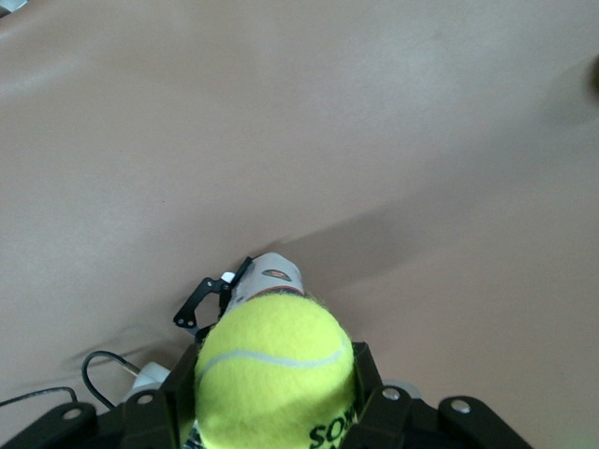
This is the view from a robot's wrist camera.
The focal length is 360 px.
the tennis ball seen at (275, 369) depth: 0.116 m.
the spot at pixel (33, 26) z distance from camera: 0.401 m.
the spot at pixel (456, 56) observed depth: 0.412 m.
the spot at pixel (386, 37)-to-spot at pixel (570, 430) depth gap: 0.096 m.
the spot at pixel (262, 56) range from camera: 0.412 m.
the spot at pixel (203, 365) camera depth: 0.131 m.
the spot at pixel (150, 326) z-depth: 0.468 m.
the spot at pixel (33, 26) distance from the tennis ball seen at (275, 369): 0.488 m.
